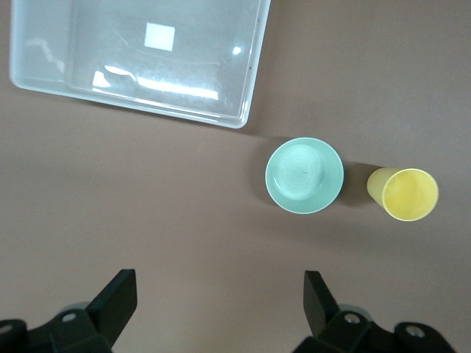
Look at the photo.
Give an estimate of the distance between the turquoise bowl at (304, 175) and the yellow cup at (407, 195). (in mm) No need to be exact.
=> I get 162 mm.
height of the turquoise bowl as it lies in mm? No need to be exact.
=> It's 34 mm tall.
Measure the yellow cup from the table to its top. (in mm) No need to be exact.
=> It stands 79 mm high.
